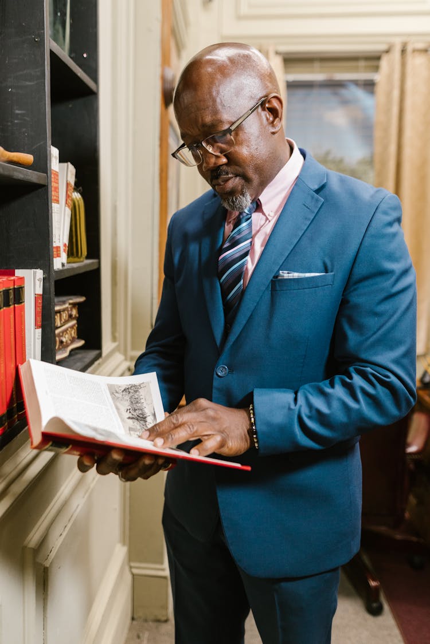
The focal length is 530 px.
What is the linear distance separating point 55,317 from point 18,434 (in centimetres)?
32

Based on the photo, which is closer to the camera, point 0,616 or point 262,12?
point 0,616

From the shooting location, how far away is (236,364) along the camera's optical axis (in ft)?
3.46

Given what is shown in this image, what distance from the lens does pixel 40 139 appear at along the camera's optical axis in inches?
39.9

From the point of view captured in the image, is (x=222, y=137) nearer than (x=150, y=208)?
Yes

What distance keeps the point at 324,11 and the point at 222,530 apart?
308 cm

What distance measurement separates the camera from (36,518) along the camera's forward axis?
1130 millimetres

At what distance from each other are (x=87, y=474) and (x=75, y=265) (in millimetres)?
594

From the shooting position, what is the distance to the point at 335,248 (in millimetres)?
998

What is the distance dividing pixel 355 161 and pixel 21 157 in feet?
9.25

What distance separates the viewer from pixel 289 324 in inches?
40.0

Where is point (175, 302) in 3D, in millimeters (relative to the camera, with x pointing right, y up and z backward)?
(-96, 48, -1305)

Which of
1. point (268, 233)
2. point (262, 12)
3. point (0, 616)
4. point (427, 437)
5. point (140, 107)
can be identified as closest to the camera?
point (0, 616)

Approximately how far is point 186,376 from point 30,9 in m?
0.78

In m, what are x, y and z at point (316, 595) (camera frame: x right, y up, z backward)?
(0.21, -0.56, -1.09)

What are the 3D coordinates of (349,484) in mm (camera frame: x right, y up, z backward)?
(279, -337, -1105)

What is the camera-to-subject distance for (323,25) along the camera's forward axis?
314 cm

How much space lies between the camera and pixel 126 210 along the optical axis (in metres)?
1.84

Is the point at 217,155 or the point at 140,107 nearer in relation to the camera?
the point at 217,155

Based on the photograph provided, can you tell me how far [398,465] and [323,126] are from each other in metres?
2.19

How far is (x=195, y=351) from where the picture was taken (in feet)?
3.80

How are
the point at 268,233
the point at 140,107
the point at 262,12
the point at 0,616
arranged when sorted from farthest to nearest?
the point at 262,12 > the point at 140,107 > the point at 268,233 > the point at 0,616

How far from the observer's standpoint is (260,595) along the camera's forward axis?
110 cm
